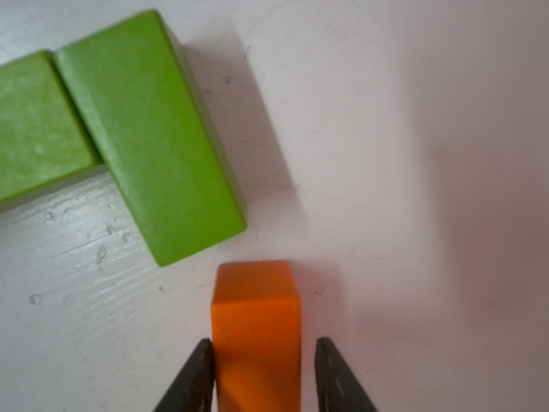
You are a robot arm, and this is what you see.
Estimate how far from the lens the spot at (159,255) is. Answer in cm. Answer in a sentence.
Along the camera's viewing axis, the spot at (159,255) is 8.0 cm out.
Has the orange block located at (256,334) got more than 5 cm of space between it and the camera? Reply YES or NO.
YES
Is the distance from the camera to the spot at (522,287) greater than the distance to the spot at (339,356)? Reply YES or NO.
YES
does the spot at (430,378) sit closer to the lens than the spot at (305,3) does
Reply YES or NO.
NO
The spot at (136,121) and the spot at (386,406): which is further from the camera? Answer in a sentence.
Between the spot at (136,121) and the spot at (386,406), the more distant from the lens is the spot at (386,406).
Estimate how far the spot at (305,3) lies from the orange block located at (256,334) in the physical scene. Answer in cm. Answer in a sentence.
distance from the orange block located at (256,334) to the spot at (305,3) is roughly 10.6 cm
